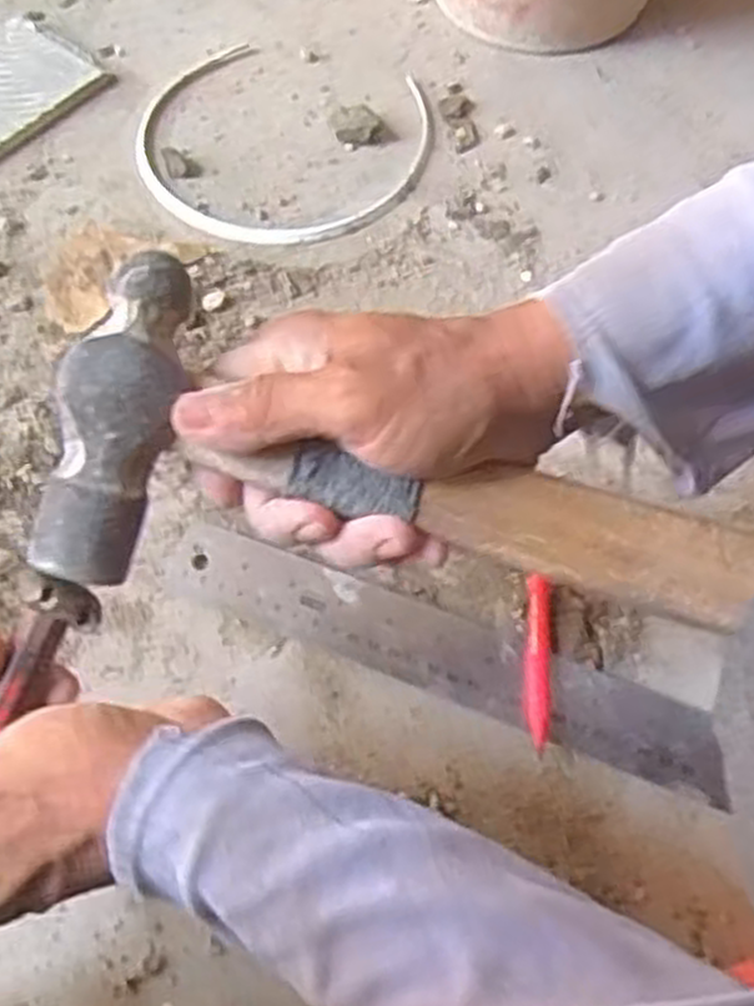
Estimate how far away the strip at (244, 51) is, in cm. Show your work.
Endpoints: (133, 144), (434, 144)
Real span ≈ 20.2 cm
Span in pixels = 434 − 133 = 301 px
Focal length ≈ 960 px
Depth = focal length × real span ÷ span in pixels = 960 × 20.2 ÷ 301 = 64.4 cm
